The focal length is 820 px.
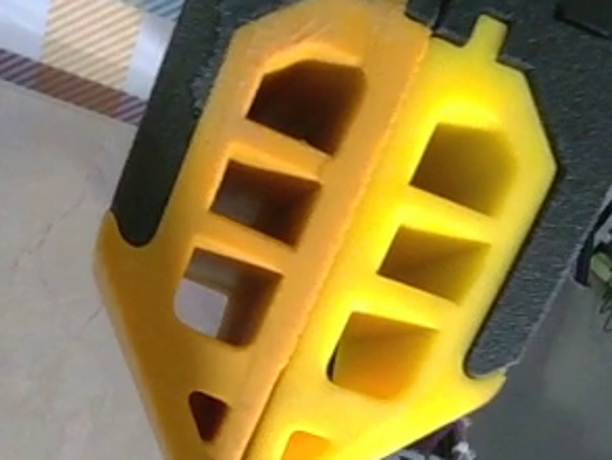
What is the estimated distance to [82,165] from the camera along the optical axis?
26.43 inches

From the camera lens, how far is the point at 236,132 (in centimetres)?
8.6

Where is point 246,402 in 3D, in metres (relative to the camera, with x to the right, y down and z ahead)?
(-0.007, 0.020, 0.092)

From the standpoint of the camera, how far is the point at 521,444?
0.616m

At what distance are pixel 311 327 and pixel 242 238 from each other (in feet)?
0.042

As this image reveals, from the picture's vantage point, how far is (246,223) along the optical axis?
9.8cm

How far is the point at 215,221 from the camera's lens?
0.287 ft

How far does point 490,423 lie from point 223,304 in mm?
559

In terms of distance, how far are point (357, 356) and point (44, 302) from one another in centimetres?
48.0

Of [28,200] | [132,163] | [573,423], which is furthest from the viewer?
[573,423]

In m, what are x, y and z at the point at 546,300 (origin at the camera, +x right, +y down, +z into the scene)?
(0.027, 0.008, 0.097)

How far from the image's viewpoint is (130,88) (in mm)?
804

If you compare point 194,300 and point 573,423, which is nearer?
point 194,300

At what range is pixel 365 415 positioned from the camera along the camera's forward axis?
9.6 centimetres

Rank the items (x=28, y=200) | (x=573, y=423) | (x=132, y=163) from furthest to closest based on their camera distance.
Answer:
(x=573, y=423)
(x=28, y=200)
(x=132, y=163)

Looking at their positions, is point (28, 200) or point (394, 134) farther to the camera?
point (28, 200)

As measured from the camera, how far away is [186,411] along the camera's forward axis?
9.2 centimetres

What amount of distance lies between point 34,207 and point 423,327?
0.562 m

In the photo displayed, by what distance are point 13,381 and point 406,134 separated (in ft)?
1.479

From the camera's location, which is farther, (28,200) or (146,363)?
(28,200)

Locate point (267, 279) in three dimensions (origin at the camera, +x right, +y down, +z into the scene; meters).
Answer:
(-0.004, 0.006, 0.091)

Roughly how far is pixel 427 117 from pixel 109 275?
3.8 cm

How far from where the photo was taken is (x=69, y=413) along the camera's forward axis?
48.4 cm
